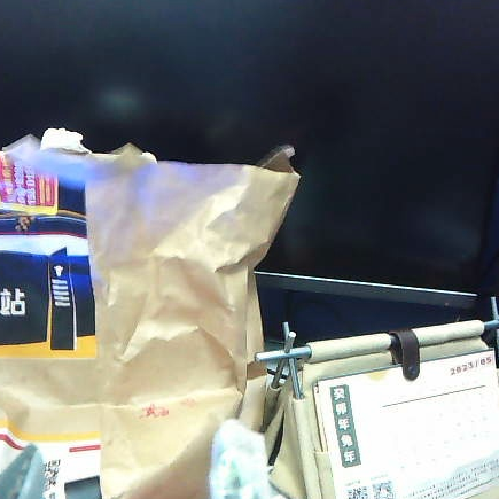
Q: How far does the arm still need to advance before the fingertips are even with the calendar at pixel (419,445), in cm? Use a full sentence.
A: Measured along the approach axis, the fingertips are short of the calendar at pixel (419,445) by 21.1 centimetres.
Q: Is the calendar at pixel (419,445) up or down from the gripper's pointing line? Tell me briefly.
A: Move the gripper down.
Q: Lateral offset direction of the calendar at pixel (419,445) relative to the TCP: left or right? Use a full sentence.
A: Relative to my fingers, the calendar at pixel (419,445) is on my right.
